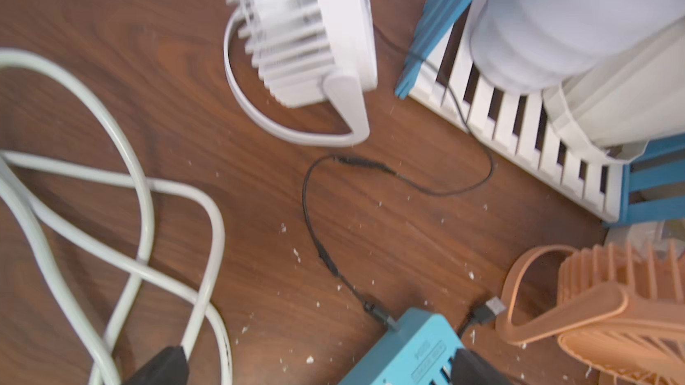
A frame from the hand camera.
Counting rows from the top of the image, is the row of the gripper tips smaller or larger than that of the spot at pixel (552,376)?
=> The row number is smaller for the gripper tips.
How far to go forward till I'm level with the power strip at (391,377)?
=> 5.2 centimeters ahead.
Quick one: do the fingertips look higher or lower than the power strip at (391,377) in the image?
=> In the image, the fingertips appear higher than the power strip at (391,377).
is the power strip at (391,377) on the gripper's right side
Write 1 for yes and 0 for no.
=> 1
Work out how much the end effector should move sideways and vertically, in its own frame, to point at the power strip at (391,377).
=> Move 5.2 centimeters right and 10.8 centimeters down.
